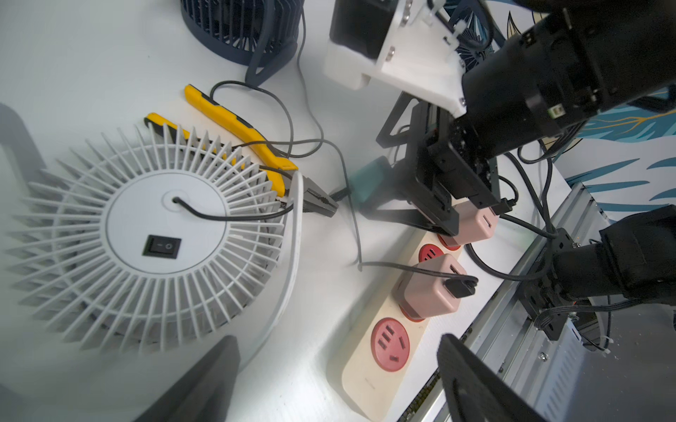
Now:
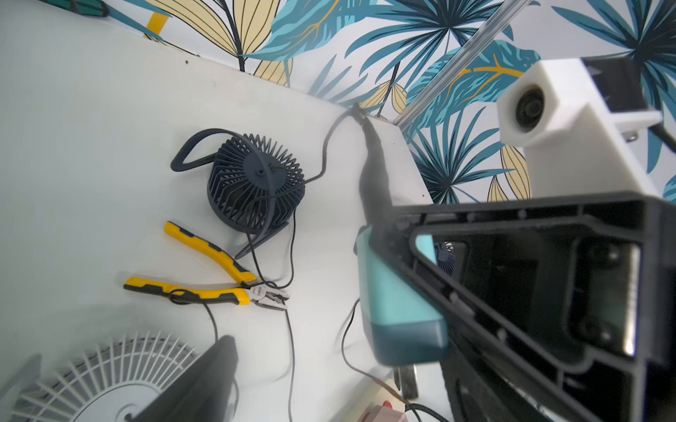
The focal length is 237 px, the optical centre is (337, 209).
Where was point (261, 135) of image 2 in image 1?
out of view
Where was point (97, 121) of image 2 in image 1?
out of view
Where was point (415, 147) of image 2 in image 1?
out of view
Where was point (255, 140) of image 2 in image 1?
out of view
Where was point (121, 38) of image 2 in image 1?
out of view
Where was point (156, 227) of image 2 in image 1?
[139, 64]
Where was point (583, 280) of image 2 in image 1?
moved
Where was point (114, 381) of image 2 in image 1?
[145, 170]
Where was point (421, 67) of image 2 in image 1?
out of view
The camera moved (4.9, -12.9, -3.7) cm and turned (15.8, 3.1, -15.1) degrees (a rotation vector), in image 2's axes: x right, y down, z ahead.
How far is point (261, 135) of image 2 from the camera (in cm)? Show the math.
In image 1: out of view, so can't triangulate
Depth ≈ 44.2 cm
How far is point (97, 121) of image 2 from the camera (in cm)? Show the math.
In image 1: out of view, so can't triangulate
Depth ≈ 29.7 cm
